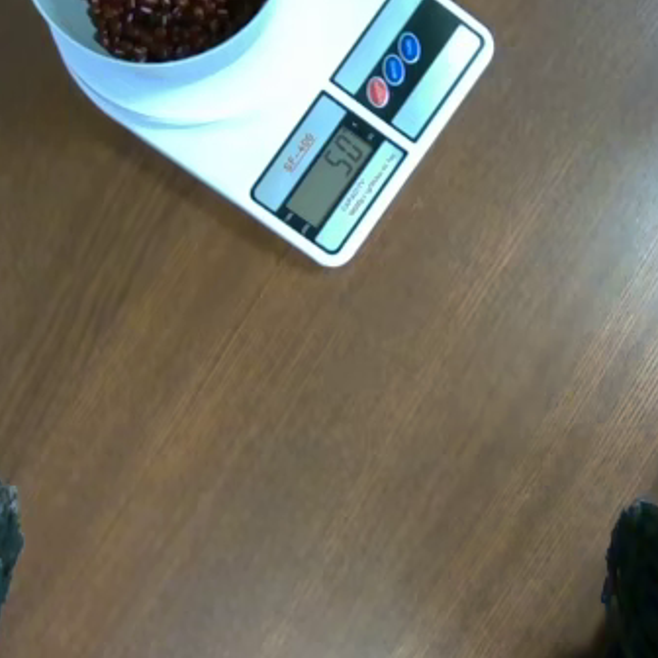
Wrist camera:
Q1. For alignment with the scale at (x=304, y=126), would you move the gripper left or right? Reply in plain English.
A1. With the gripper as reference, the scale sits to the left.

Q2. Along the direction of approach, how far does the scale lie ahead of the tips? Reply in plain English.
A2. The along-axis distance from the fingertips to the scale works out to 0.268 meters.

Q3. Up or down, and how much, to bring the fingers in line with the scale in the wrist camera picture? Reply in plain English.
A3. Measured in the wrist cam image, the scale's vertical distance from the end effector's aim line is 0.011 meters up.

